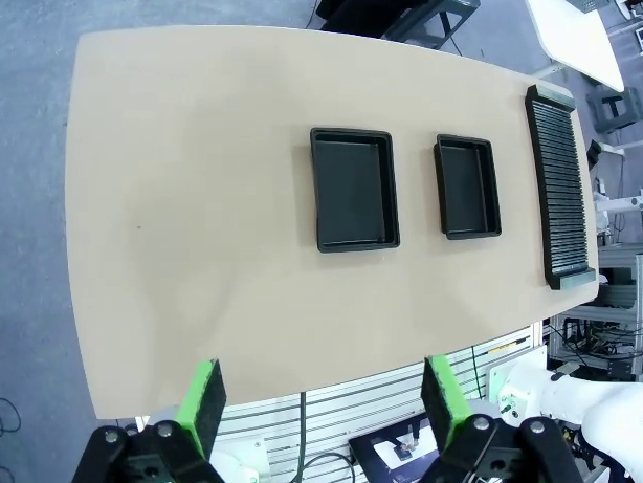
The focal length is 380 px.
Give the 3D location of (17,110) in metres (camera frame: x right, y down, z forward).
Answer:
(-1.213, -0.532, 1.087)

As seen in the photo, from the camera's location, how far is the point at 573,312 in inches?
68.66

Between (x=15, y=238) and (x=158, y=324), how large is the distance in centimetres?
111.1

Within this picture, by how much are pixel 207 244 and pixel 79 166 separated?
0.741ft

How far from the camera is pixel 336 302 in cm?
58.4

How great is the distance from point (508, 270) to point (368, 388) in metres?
0.39

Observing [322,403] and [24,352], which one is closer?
[322,403]

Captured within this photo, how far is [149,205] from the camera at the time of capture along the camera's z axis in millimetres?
491

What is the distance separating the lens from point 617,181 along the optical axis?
2411 mm

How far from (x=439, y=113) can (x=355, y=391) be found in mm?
581

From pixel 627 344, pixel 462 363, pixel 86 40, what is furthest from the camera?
pixel 627 344

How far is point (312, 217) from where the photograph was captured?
22.64 inches

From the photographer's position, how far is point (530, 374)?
836mm

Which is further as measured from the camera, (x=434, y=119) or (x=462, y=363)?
(x=462, y=363)

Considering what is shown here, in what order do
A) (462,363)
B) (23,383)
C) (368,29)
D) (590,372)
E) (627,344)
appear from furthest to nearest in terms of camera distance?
(627,344)
(590,372)
(368,29)
(23,383)
(462,363)

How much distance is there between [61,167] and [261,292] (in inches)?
44.90

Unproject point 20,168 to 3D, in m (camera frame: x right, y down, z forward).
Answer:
(-1.153, -0.289, 1.099)

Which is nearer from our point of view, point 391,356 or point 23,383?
point 391,356

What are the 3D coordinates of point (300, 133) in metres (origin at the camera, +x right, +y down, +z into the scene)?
(-0.033, -0.168, 0.573)

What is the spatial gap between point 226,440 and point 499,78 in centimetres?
96.4

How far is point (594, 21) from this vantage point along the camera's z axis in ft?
3.34

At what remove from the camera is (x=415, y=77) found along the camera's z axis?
658 mm

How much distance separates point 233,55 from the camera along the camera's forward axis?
1.766 feet
